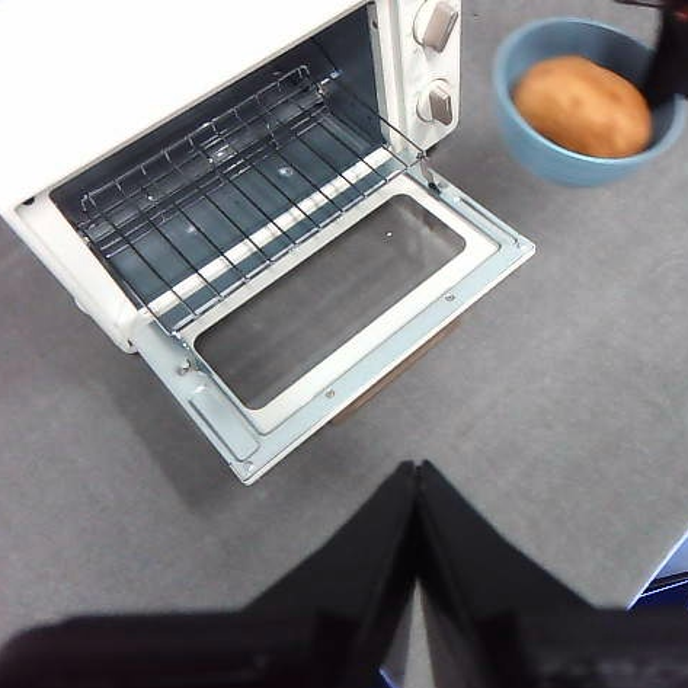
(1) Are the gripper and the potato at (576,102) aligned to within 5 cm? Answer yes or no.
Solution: no
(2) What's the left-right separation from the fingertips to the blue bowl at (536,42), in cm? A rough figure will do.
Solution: That's 8 cm to the right.
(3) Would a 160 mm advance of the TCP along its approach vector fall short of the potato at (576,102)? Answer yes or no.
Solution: yes
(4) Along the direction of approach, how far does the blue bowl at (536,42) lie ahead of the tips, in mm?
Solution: It's 397 mm.
